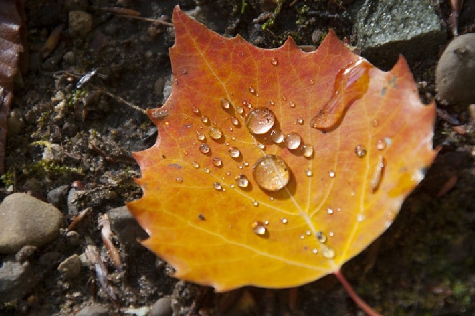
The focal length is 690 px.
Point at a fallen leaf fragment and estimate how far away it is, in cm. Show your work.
Location: (273, 131)
Edge pixels: (127, 205), (434, 108)
Apparent span = √((434 − 127)² + (205 − 108)²) = 322 px
Actual span ≈ 6.4 cm
Depth = focal length × actual span ÷ apparent span = 690 × 6.4 ÷ 322 = 13.7 cm
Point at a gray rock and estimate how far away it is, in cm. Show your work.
Location: (126, 227)
Edge pixels: (112, 209), (141, 246)
Apparent span = √((141 − 112)² + (246 − 209)²) = 47 px
Actual span ≈ 1.1 cm
Depth = focal length × actual span ÷ apparent span = 690 × 1.1 ÷ 47 = 16.1 cm
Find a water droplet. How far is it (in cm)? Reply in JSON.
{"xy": [271, 172], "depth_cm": 13.7}
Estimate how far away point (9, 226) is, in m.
0.158
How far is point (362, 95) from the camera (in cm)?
13.6
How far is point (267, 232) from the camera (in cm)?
13.4
